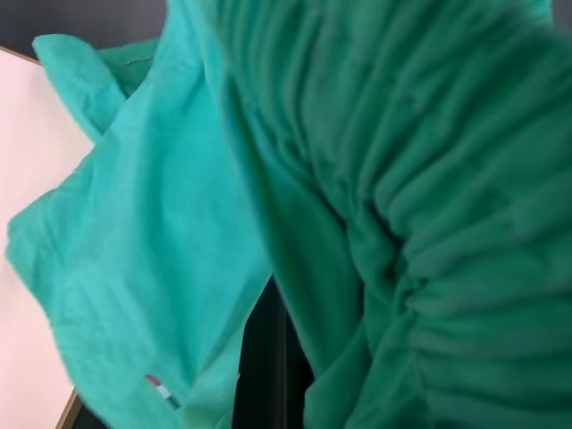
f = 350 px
I'd like the distance from the camera to the surface at x=55, y=249. (in millimetres) A rough figure will do. Write numbers in words. One hundred seventy-nine millimetres.
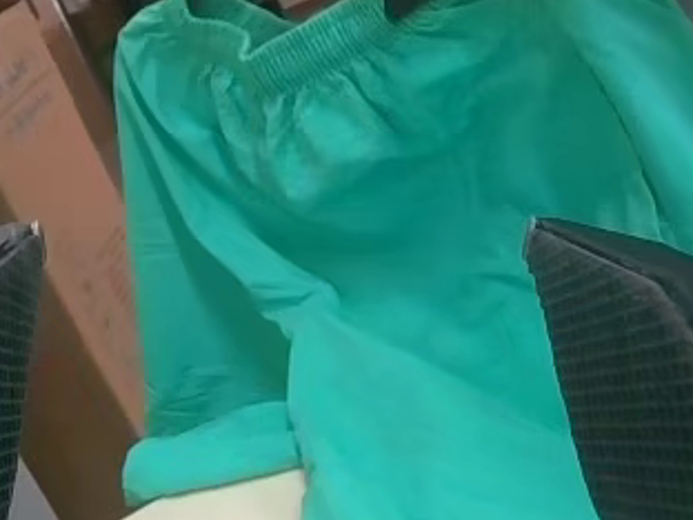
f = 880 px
I'd like the distance from the camera to the shorts at x=440, y=234. (in millimetres) A rough figure will do. Write numbers in words. Four hundred fifty-one millimetres.
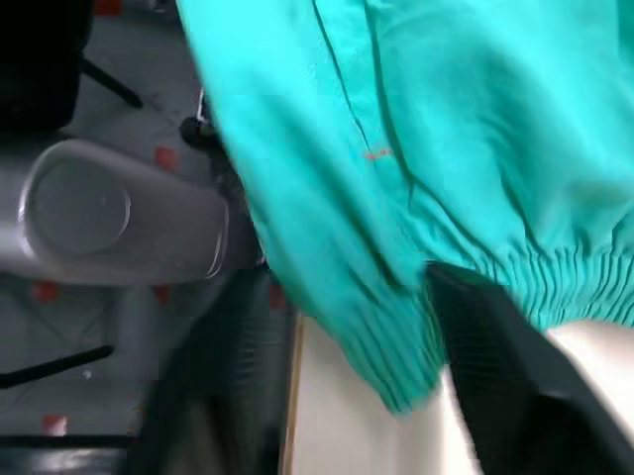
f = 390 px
I'd like the distance from the camera to the gathered waistband at x=555, y=276. (in millimetres) A rough figure will do. Write numbers in words. One hundred seven millimetres.
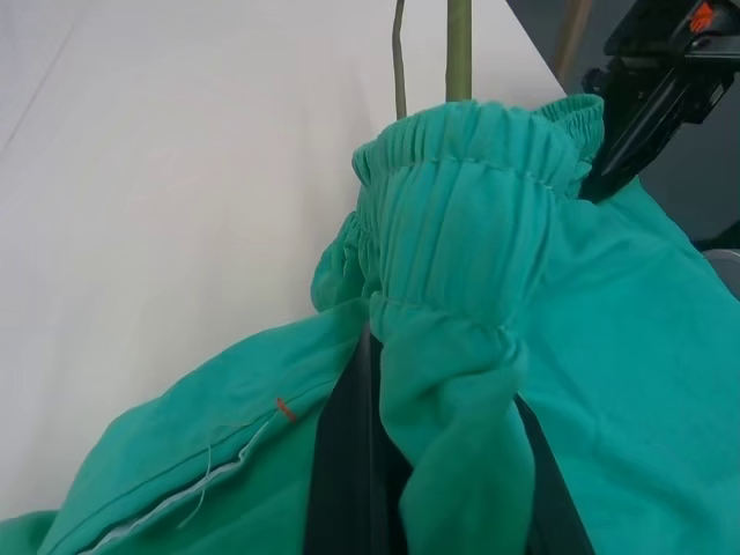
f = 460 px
I'd like the distance from the camera to the gathered waistband at x=461, y=208. (in millimetres) A rough figure will do. Write numbers in words. Sixty-three millimetres.
